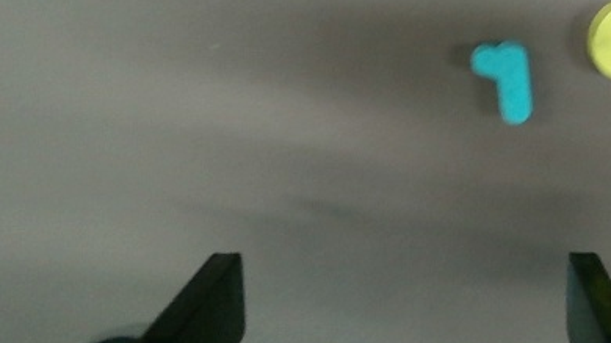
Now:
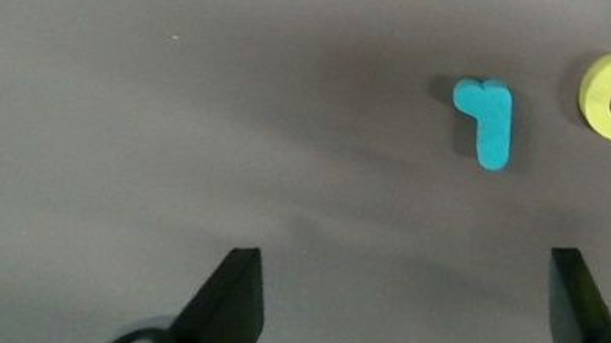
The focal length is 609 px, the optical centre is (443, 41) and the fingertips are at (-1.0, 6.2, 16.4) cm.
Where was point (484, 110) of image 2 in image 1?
[503, 70]
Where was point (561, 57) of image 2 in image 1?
[566, 11]
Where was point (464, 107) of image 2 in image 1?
[484, 70]
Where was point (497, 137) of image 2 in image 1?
[517, 93]
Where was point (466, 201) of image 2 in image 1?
[496, 157]
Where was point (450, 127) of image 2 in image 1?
[474, 90]
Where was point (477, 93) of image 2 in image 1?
[493, 56]
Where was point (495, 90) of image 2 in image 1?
[510, 50]
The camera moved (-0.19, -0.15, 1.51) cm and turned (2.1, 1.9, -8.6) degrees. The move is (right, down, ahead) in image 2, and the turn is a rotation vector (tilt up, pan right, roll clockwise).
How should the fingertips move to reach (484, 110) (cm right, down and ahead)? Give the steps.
In image 1: (503, 70)
Lens distortion: small
Corrected for the turn = (503, 70) rotated by (-2.1, -1.9, 8.6) degrees = (476, 99)
Shift in y = 99 - 110 = -11 px
Pixels from centre = 99 - 41 = 58 px
Depth = (focal length * move down - pixels from centre * move ahead) / shift = (609 * (-0.15) - 58 * 1.51) / (-11) = (-91.35 - 87.58) / (-11) = -178.93 / (-11) = 16.3 cm
Right of the camera = (x - centre x) * depth / focal length = (484 - 443) * 16.3 / 609 = 1.1 cm
Down from the camera = (y - centre y) * depth / focal length = (110 - 41) * 16.3 / 609 = 1.8 cm
Offset = (right, down, depth) - fingertips = (1.1, 1.8, 16.3) - (-1.0, 6.2, 16.4) = (2.1, -4.4, -0.1) cm
Would the fingertips close on that exact spot? no
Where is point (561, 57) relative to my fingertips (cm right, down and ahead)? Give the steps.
In image 1: (566, 11)
Lens distortion: small, but the shift is too small to rely on once the turn is undone
Estimated depth: about 17.8 cm
Right of the camera = (x - centre x) * depth / focal length = (561 - 443) * 17.8 / 609 = 3.4 cm
Down from the camera = (y - centre y) * depth / focal length = (57 - 41) * 17.8 / 609 = 0.5 cm
Offset = (right, down, depth) - fingertips = (3.4, 0.5, 17.8) - (-1.0, 6.2, 16.4) = (4.4, -5.7, 1.4) cm
Would the fingertips close on that exact spot? no
